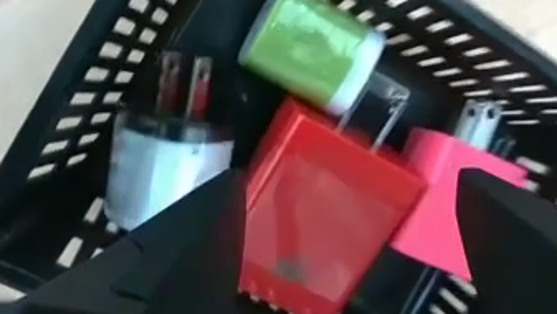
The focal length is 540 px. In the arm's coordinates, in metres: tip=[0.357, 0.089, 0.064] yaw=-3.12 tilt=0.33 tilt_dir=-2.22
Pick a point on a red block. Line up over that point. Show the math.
Red block: at (319, 212)
Going straight down, the gripper lands at: (313, 149)
Gap right in the picture: about 0.002 m
Gap up in the picture: about -0.018 m
Picture right, in the arm's axes = (cos(yaw), sin(yaw)) = (cos(-3.12), sin(-3.12)) = (-1.000, -0.022)
Picture up, in the arm's axes = (-sin(yaw), cos(yaw)) = (0.022, -1.000)
Move = gap right * picture right + gap up * picture up = 0.002 * (-1.000, -0.022) + (-0.018) * (0.022, -1.000) = (-0.002, 0.018) m
Target = tip + move = (0.357, 0.089) + (-0.002, 0.018) = (0.355, 0.107) m
Length of the move = sqrt((-0.002)^2 + 0.018^2) = 0.018 m
Lined up to begin with (within 0.02 m)? 0.018 < 0.02, so yes
